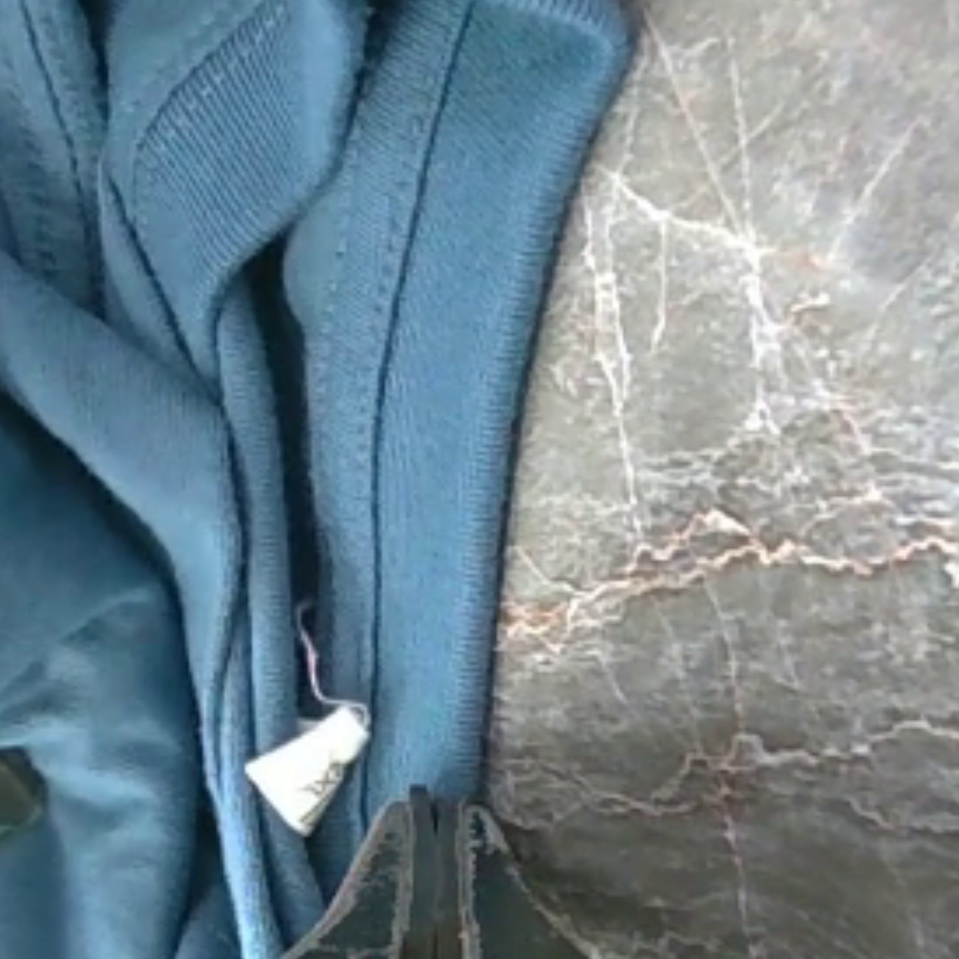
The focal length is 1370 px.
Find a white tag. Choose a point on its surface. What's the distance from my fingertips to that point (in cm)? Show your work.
Where the fingertips would meet: pixel (444, 839), depth ≈ 14.9 cm
White tag: pixel (302, 775), depth ≈ 14.9 cm
Forward = object depth - fingertip depth = 14.9 - 14.9 = 0.0 cm
Right of the fingertips ≈ -1.5 cm
Down from the fingertips ≈ -0.7 cm
Distance = sqrt(forward^2 + right^2 + down^2) = sqrt(0.0^2 + (-1.5)^2 + (-0.7)^2) = 1.7 cm
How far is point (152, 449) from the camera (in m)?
0.149
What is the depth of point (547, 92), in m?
0.113
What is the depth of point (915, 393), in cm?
9.7
